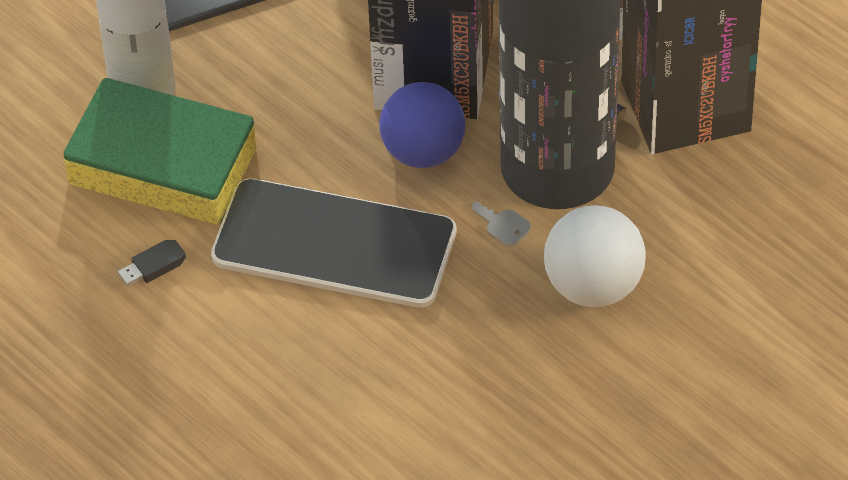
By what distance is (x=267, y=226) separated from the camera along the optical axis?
227.4cm

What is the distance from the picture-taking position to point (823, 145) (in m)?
2.31

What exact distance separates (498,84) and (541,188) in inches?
4.35

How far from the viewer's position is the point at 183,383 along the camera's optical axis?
7.250 ft

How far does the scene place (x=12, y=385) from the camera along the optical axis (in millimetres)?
2212

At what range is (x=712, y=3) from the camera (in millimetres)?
2205

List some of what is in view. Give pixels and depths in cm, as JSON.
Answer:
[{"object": "plug", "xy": [153, 262], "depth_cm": 225.7}, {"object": "phone", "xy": [334, 242], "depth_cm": 226.4}]

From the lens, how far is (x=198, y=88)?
7.731 feet

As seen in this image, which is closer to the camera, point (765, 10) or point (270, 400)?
point (270, 400)

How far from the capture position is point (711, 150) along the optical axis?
2.31 metres

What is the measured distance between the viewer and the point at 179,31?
7.833ft

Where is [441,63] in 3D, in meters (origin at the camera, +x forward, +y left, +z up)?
(2.292, -0.012, 0.116)

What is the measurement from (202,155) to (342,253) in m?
0.11

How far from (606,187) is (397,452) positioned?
0.814 ft

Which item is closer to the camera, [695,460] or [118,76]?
[695,460]

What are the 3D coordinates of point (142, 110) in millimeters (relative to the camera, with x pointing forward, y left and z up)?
(2303, 186, 86)

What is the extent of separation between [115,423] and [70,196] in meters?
0.19
